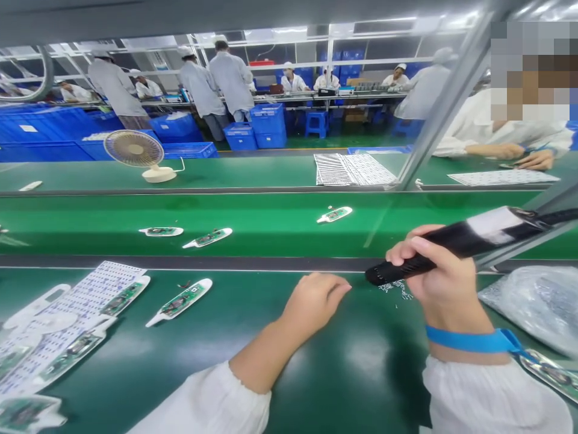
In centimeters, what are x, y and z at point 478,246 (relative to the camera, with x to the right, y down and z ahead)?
(19.0, 3.9, 17.5)

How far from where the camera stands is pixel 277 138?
299.6cm

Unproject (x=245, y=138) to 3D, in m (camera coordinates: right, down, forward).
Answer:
(-0.693, -1.697, 3.039)

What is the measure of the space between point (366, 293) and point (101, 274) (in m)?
0.61

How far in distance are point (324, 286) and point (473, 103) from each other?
109.1cm

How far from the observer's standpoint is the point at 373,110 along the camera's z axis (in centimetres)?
392.9

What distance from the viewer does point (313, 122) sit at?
3276mm

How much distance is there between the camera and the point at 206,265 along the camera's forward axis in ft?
1.38

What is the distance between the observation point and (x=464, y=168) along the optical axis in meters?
0.80

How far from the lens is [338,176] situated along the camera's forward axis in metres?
0.66

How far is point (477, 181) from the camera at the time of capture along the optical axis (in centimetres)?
59.8

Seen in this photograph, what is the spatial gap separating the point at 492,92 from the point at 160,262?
53.07 inches

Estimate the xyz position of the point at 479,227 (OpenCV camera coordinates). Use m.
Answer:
(0.175, 0.013, 0.160)

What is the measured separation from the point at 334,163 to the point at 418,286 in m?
0.68

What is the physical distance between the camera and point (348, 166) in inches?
28.93

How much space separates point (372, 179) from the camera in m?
0.65
